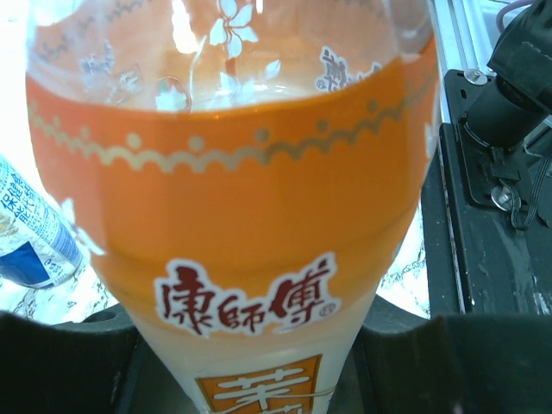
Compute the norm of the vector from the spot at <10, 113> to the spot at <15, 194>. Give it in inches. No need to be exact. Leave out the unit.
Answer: 8
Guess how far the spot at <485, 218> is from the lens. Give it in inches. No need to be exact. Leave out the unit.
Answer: 13
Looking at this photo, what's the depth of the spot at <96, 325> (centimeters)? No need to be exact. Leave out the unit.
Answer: 7
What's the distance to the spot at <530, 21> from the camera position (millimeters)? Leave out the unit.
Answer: 265
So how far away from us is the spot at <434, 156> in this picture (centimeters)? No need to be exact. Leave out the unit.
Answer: 37
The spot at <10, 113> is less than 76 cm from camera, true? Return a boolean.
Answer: True
